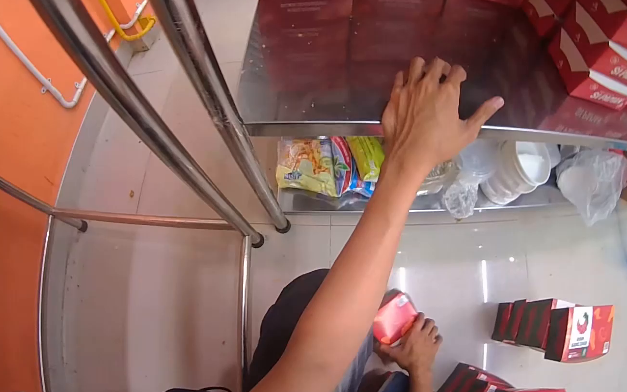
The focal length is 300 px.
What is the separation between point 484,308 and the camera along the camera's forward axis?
0.718 m

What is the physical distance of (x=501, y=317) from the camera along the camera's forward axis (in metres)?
0.648

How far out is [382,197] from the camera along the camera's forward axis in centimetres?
29.4

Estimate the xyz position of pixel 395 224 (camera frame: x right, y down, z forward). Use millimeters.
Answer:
(81, 28, 286)

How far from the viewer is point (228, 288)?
0.750 m

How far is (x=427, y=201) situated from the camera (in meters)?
0.687

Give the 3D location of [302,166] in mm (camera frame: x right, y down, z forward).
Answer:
(-25, -63, 642)

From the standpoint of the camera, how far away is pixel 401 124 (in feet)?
0.986

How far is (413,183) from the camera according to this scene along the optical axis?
0.941ft

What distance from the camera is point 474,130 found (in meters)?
0.282

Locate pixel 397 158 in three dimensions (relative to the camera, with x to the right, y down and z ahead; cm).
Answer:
(8.5, -3.7, 29.4)

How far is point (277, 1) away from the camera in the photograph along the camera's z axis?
0.431 metres
